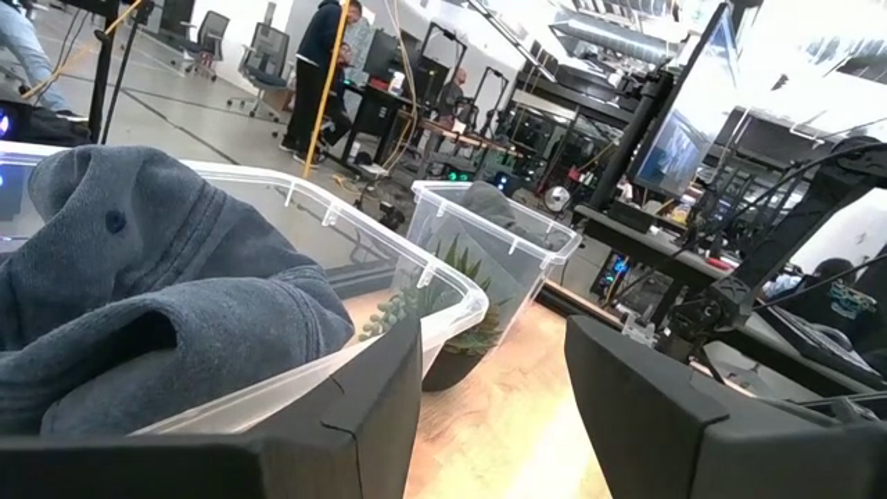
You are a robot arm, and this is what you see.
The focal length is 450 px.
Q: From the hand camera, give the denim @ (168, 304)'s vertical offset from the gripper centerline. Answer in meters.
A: 0.007 m up
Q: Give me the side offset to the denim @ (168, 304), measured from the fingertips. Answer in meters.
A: 0.078 m left
